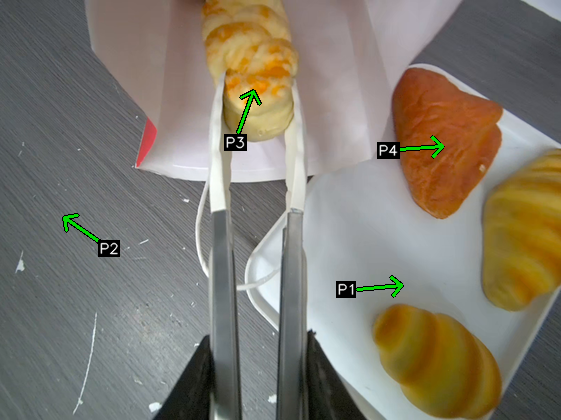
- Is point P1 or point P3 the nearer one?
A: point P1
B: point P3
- B
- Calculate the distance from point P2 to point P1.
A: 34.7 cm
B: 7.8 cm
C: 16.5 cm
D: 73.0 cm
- A
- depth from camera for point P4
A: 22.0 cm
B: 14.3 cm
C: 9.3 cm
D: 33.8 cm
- A
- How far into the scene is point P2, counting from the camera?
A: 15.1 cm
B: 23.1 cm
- B
